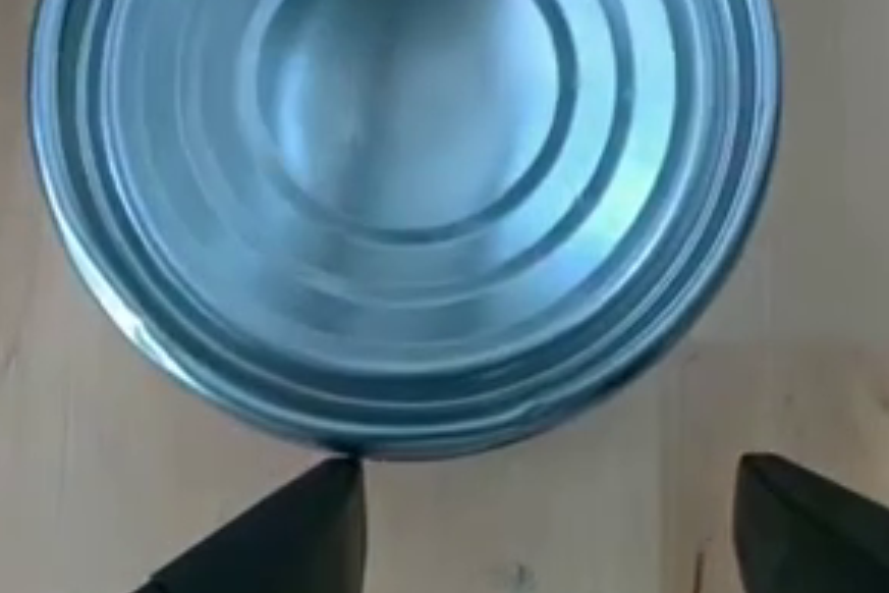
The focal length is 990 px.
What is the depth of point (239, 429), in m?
0.138
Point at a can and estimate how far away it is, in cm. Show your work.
Position in the image: (404, 68)
Endpoints: (32, 108), (777, 108)
Apparent span = 777 - 32 = 745 px
Physical span: about 8.2 cm
Distance = focal length * physical span / apparent span = 990 * 8.2 / 745 = 10.9 cm
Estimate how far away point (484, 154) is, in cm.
11.4
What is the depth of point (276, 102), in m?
0.112
